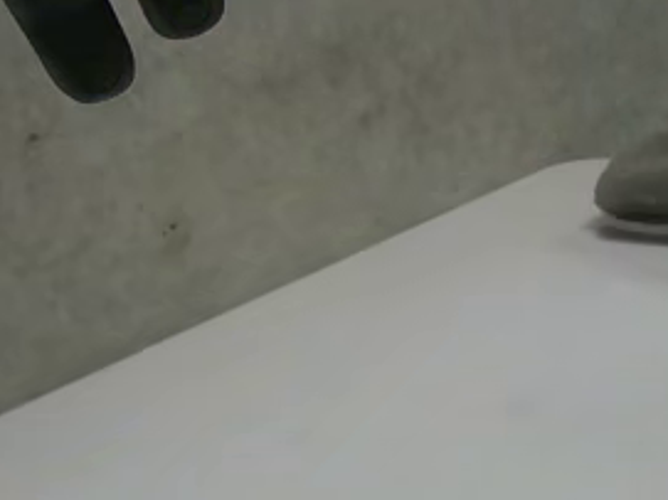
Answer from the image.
**Question:** How far is the spot at (161,8) away from the spot at (518,395)?
A) 14.9 in
B) 63.1 in
C) 129.9 in
D) 30.7 in
**Answer:** A)

**Question:** How far is the spot at (284,439) away from the spot at (220,181)?
A) 4.6 in
B) 7.4 in
C) 12.0 in
D) 19.4 in
**Answer:** C)

**Question:** How far is the spot at (521,57) away from the spot at (154,316)?
A) 17.7 in
B) 10.7 in
**Answer:** A)

**Question:** camera-to-spot at (112,217) minus camera-to-spot at (284,439)?
A) 12.0 in
B) 8.2 in
**Answer:** B)

**Question:** Figure out the depth difference between the spot at (220,181) and the closer spot at (518,395)
A) 2.4 in
B) 11.1 in
C) 6.6 in
D) 4.0 in
**Answer:** B)

